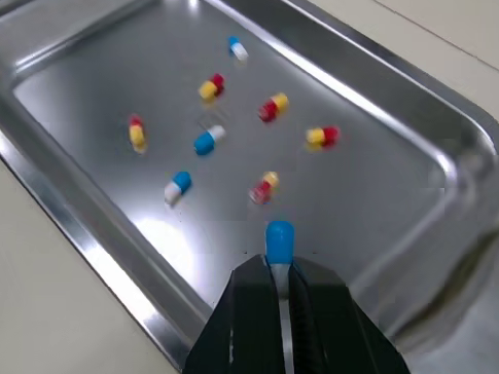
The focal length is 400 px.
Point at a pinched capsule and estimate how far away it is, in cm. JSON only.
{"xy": [261, 193], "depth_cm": 22.0}
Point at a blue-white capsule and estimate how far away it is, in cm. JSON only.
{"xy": [181, 181], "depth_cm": 22.2}
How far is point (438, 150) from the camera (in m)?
0.233
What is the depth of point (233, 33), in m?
0.285
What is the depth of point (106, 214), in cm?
21.3
